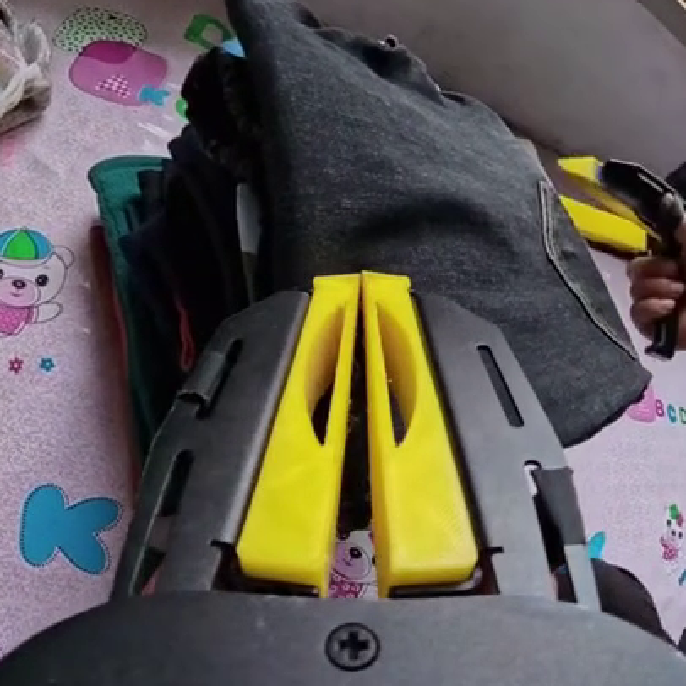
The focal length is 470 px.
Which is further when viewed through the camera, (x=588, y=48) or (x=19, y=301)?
(x=588, y=48)

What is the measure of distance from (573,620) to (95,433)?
43.9 cm

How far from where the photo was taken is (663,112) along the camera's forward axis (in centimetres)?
87.6

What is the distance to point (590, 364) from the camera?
27.0cm

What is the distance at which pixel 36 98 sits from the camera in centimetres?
44.0

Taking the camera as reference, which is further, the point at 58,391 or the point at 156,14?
the point at 156,14

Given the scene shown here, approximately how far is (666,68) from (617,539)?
95.2 centimetres

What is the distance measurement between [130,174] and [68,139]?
175 millimetres

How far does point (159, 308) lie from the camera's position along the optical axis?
32.9 cm

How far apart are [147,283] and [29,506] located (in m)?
0.23

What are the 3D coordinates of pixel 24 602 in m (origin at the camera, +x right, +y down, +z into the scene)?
(-0.270, 0.230, 0.322)

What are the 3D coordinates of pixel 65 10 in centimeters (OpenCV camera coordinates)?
(-42.2, -48.5, 52.5)

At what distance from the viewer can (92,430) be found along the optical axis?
404mm

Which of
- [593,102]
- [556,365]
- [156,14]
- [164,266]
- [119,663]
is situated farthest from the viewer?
[593,102]

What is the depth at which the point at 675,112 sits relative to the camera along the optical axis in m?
0.87

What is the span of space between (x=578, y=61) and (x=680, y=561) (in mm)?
1059

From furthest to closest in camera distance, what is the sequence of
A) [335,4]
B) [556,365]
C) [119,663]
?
[335,4] → [556,365] → [119,663]

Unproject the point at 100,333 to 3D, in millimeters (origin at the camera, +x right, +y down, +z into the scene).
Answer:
(-241, -5, 436)

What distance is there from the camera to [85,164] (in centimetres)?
48.0

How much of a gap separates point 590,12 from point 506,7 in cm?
17.0

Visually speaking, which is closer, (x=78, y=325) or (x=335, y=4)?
(x=78, y=325)

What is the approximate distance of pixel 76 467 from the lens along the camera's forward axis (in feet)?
1.27

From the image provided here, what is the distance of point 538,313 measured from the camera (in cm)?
26.2
